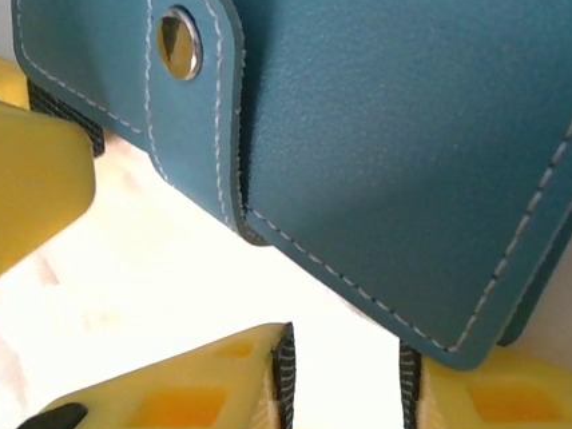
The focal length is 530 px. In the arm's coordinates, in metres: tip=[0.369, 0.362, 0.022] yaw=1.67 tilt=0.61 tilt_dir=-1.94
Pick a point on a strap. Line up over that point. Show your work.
Strap: pixel (191, 78)
Where the gripper would land: (371, 327)
Error right in the image ~ -0.011 m
Error up in the image ~ 0.048 m
Image right, in the arm's axes = (cos(yaw), sin(yaw)) = (cos(1.67), sin(1.67)) = (-0.099, 0.995)
Image up, in the arm's axes = (-sin(yaw), cos(yaw)) = (-0.995, -0.099)
Move = error right * image right + error up * image up = -0.011 * (-0.099, 0.995) + 0.048 * (-0.995, -0.099) = (-0.047, -0.016) m
Goal = tip + move = (0.369, 0.362) + (-0.047, -0.016) = (0.322, 0.346) m
Length of the move = sqrt((-0.047)**2 + (-0.016)**2) = 0.050 m
Lined up to begin with (within 0.02 m)? 0.050 >= 0.02, so no
